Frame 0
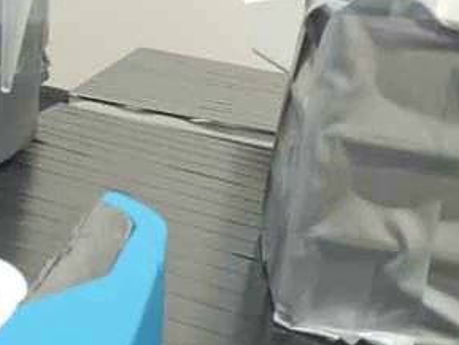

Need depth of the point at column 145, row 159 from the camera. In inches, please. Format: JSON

{"estimate_in": 15.3}

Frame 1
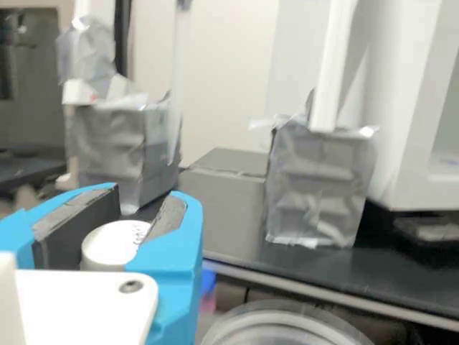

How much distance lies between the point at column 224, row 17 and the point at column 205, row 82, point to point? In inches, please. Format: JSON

{"estimate_in": 8.5}

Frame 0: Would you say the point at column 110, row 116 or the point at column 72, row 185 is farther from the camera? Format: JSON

{"estimate": "point at column 110, row 116"}

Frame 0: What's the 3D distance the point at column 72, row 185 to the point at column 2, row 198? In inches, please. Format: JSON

{"estimate_in": 1.5}

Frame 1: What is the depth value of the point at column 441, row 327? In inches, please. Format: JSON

{"estimate_in": 9.1}

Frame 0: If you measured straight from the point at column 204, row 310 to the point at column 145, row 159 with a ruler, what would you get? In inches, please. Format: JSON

{"estimate_in": 6.2}

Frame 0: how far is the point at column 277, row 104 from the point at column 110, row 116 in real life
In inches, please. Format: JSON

{"estimate_in": 7.2}

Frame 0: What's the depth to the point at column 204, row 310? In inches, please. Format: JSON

{"estimate_in": 9.7}

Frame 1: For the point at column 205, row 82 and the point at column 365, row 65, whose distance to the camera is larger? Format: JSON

{"estimate": "point at column 205, row 82"}

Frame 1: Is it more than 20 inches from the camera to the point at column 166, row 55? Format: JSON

{"estimate": true}

